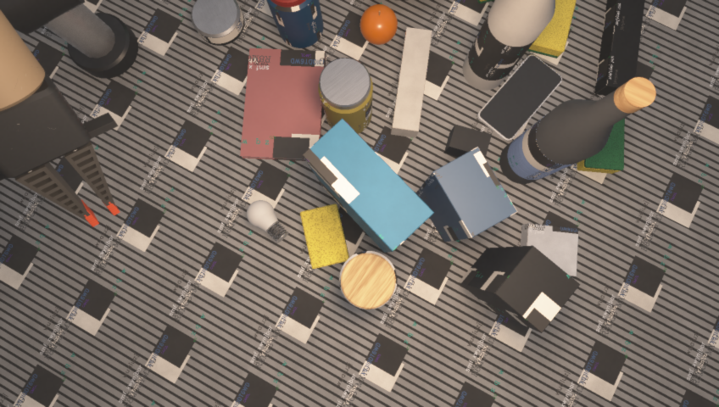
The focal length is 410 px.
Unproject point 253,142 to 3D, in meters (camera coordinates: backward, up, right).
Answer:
(-0.690, 0.102, -0.179)

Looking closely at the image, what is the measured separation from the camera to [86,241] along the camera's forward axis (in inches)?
27.12

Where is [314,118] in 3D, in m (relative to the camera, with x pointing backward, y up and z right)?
(-0.693, 0.144, -0.077)

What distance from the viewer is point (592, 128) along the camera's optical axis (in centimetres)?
45.9

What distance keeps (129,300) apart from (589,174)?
79.4cm

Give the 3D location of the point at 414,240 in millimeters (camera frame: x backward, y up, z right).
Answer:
(-679, -61, 91)

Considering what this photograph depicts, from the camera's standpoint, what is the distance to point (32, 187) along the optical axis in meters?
0.330

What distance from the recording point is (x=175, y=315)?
0.671 metres

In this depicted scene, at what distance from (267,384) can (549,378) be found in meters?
0.449

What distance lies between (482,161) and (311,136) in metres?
0.302

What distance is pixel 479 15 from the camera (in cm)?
72.6

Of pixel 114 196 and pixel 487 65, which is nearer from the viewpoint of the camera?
pixel 487 65

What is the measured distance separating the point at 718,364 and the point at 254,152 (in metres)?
0.818

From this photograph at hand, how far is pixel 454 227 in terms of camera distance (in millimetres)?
557

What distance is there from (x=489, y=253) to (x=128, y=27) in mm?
722

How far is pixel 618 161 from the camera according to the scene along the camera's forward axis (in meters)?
0.658

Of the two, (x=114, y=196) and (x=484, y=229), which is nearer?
(x=484, y=229)

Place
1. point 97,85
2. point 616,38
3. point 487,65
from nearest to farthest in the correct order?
point 487,65
point 616,38
point 97,85

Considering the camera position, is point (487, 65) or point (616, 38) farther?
point (616, 38)

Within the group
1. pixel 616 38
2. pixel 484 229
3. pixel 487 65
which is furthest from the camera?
pixel 616 38

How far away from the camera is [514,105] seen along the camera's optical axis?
69.6 cm

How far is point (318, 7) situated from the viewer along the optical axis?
65.2cm

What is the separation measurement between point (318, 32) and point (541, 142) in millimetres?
409
